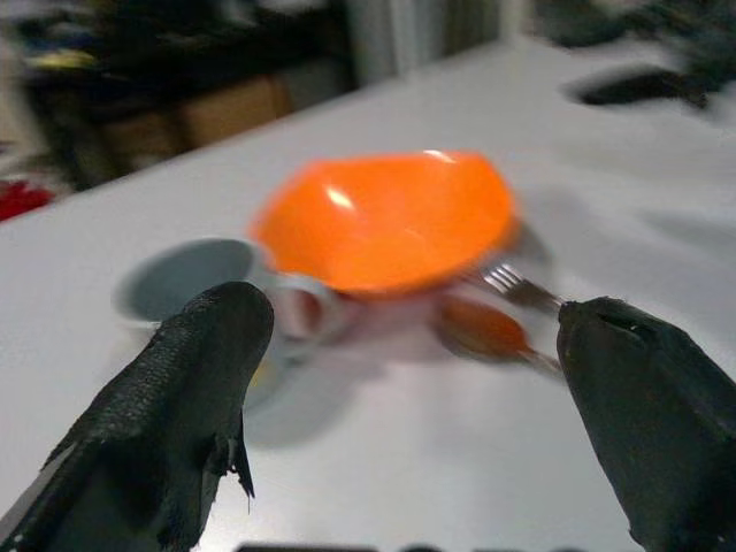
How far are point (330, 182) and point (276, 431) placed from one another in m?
0.225

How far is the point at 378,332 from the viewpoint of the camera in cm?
31.6

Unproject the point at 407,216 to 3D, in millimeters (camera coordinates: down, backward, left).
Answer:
(-51, -406, -31)

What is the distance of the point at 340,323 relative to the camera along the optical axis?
326mm

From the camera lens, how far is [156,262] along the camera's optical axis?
28.2 centimetres

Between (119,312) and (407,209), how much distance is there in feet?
0.796

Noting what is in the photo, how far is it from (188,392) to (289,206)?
0.327 metres

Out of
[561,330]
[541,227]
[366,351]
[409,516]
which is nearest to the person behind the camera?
[561,330]

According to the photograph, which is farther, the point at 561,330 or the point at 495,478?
the point at 495,478

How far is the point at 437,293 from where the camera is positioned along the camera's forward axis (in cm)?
34.0

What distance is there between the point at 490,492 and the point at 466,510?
0.015 meters

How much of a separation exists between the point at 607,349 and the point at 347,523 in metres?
0.181

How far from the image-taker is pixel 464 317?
307 millimetres

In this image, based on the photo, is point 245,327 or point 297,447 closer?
point 245,327

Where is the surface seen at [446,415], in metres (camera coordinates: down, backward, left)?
(0.077, -0.261, -0.042)

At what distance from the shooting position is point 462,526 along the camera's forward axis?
0.213 metres

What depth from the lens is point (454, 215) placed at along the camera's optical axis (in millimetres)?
378

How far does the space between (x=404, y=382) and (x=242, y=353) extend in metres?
0.207

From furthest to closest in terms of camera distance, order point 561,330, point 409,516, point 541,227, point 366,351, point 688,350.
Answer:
1. point 541,227
2. point 366,351
3. point 409,516
4. point 561,330
5. point 688,350

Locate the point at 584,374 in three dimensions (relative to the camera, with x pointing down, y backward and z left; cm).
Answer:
(1.9, -9.1, -4.1)

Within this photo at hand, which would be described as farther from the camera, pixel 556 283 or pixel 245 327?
pixel 556 283

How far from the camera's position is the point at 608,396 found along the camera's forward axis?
84 mm

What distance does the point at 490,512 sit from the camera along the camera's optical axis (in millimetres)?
216
